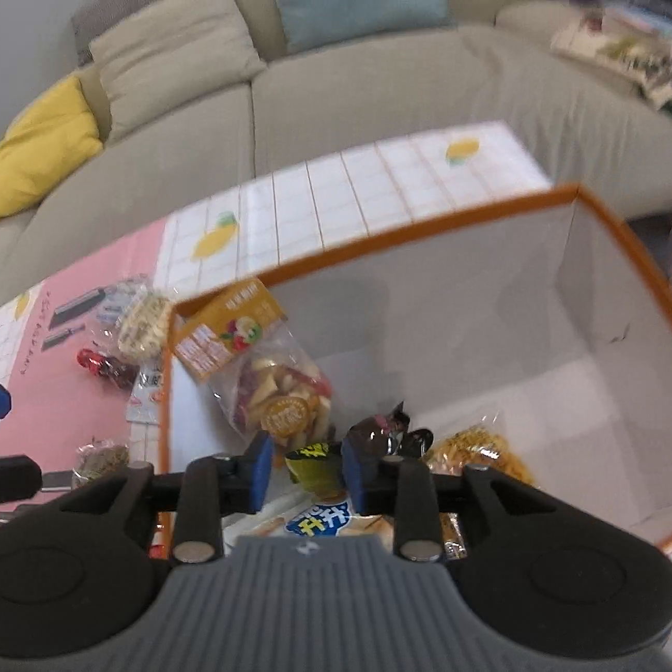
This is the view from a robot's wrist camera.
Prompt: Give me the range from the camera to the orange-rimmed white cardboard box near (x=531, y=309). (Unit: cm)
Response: 27.7 cm

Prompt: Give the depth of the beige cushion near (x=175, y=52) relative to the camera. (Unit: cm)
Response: 71.6 cm

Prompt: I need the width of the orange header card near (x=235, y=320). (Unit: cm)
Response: 3.6 cm

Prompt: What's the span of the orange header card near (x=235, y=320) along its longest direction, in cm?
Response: 6.8 cm

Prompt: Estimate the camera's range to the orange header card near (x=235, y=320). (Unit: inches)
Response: 9.1 in

